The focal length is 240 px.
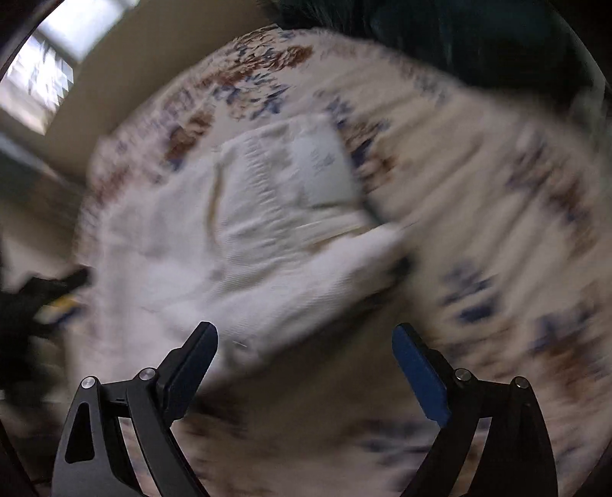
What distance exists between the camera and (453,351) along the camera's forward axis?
120mm

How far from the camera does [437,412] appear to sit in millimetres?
58

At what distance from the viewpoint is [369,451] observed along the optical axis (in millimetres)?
109

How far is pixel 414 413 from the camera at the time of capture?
0.370 feet

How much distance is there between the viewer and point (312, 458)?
0.115 metres

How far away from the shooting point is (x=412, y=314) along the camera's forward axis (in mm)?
136

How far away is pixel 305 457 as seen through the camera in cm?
11.6

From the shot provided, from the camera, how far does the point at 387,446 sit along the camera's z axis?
0.353 feet
